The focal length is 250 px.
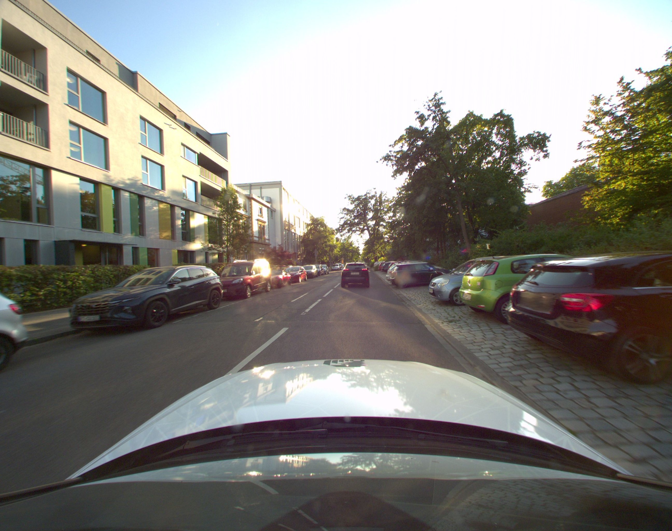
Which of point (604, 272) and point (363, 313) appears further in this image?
point (363, 313)

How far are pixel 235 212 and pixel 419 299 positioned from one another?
67.2 feet

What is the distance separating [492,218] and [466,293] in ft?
45.7

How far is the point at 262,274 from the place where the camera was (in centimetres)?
1392

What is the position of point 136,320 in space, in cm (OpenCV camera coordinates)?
(-500, 137, 617)

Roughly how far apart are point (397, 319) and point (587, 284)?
406 cm

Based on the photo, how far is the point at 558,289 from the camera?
335 centimetres

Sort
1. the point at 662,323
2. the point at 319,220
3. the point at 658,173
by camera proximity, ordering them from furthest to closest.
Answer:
the point at 319,220 > the point at 658,173 > the point at 662,323

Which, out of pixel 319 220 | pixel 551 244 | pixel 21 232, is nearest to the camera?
pixel 551 244

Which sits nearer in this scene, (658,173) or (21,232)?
(21,232)

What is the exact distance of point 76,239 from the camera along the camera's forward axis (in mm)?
14013

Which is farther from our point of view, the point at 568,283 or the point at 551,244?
the point at 551,244

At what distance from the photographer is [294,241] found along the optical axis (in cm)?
5804

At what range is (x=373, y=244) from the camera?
6022 cm

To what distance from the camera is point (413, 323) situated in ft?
20.5

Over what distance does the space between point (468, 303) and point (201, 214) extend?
26.0 m

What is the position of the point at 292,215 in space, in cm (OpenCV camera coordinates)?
(-1097, -1087, 5655)

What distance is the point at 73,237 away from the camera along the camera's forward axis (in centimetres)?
1383

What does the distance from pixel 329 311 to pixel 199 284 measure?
4525 mm

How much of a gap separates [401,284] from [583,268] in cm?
1151

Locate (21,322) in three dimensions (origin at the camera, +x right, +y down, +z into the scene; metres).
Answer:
(-5.32, 0.96, 4.20)

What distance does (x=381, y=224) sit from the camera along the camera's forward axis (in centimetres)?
5868

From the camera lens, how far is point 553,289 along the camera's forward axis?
3444 millimetres
